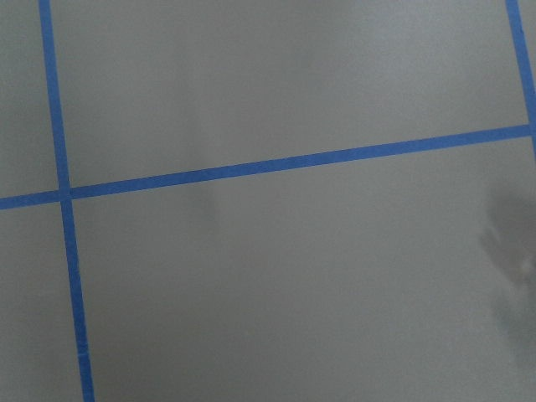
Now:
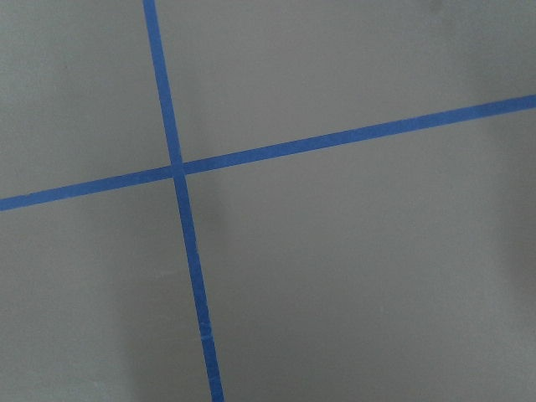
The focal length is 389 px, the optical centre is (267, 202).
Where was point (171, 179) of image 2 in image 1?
[58, 203]
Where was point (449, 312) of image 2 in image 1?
[306, 339]
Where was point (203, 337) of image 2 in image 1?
[80, 355]
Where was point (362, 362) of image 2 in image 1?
[226, 382]
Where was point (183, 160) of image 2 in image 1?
[71, 185]
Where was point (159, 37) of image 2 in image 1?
[55, 69]
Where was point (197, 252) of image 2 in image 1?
[78, 273]
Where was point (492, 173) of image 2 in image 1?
[349, 213]
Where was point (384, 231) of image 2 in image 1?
[252, 261]
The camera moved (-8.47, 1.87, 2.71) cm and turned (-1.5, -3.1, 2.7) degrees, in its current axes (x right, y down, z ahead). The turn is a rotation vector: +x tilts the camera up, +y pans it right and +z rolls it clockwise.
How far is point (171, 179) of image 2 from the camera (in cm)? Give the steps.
Match in image 1: (58, 203)
Lens distortion: small
With the camera's turn undone = (58, 203) rotated by (1.5, 3.1, -2.7) degrees = (84, 202)
Disparity in x = 84 - 171 = -87 px
Pixels from centre = 84 - 267 = -183 px
Depth = (focal length × move right - pixels from centre × move ahead) / disparity = (389 × (-8.47) - (-183) × 2.71) / (-87) = (-3294.83 - (-495.93)) / (-87) = -2798.9 / (-87) = 32.2 cm
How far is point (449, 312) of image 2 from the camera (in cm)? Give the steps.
Match in image 1: (306, 339)
Lens distortion: small
With the camera's turn undone = (306, 339) rotated by (1.5, 3.1, -2.7) degrees = (333, 326)
Disparity in x = 333 - 449 = -116 px
Pixels from centre = 333 - 267 = 66 px
Depth = (focal length × move right - pixels from centre × move ahead) / disparity = (389 × (-8.47) - 66 × 2.71) / (-116) = (-3294.83 - 178.86) / (-116) = -3473.69 / (-116) = 29.9 cm
